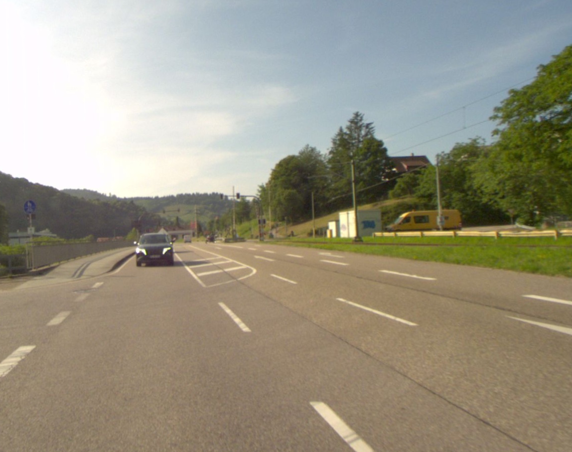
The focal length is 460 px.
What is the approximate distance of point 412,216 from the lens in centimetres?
5247

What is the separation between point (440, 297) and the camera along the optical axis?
32.4 feet

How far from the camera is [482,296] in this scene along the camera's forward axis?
10192mm

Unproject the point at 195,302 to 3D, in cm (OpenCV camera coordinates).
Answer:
(-183, 151, 883)

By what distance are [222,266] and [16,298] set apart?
7645 mm

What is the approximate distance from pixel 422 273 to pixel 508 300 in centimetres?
449

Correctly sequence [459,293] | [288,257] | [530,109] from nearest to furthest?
[459,293], [288,257], [530,109]

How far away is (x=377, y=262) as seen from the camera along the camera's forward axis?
17.4 meters

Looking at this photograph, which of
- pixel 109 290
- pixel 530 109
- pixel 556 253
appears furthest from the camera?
pixel 530 109

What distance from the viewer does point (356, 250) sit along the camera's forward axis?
24.1 meters

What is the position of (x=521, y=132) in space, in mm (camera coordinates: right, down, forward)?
(13506, -5716, 34278)

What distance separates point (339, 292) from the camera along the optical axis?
33.8 ft

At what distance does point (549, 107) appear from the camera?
3517cm

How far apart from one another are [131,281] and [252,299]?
7.87 meters

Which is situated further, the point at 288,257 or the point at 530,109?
the point at 530,109

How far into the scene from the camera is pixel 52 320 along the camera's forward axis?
27.5 feet

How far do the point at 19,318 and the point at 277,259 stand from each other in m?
12.5

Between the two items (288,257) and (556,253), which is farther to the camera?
(288,257)

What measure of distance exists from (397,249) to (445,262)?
182 inches

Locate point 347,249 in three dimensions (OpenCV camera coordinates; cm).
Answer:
(262, 122, 2523)

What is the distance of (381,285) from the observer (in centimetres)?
1160

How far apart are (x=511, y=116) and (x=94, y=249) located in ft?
99.5

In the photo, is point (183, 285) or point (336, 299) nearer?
point (336, 299)
